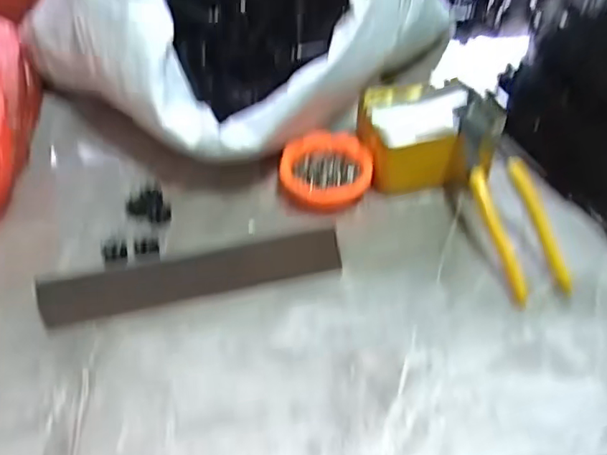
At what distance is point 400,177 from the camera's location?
0.52m

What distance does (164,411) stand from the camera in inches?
14.13

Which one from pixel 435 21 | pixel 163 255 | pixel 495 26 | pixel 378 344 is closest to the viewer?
pixel 378 344

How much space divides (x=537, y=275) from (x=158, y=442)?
0.986ft

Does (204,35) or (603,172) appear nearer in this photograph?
(603,172)

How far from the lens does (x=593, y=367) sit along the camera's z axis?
0.39m

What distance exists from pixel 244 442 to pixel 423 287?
175 millimetres

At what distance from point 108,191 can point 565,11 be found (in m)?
0.50

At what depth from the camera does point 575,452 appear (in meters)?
0.35

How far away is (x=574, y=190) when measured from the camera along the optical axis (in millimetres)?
510

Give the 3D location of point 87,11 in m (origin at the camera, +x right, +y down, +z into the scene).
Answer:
(-0.186, -0.186, 0.492)

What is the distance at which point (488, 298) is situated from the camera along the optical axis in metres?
0.42

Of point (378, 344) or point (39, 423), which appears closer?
point (39, 423)

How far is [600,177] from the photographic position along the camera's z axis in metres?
0.50

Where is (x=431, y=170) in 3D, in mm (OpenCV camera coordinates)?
(113, -50, 505)

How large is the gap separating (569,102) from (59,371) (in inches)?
19.17

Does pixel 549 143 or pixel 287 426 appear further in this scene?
pixel 549 143

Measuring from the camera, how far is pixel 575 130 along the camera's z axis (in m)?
0.53

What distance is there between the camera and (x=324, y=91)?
0.48m

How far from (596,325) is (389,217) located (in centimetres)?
17.4

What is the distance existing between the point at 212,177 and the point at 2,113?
0.588 feet

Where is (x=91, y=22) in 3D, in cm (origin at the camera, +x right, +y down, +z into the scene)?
(-18.2, -17.6, 49.1)

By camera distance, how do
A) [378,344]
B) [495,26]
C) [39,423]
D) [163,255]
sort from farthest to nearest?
[495,26] > [163,255] > [378,344] > [39,423]
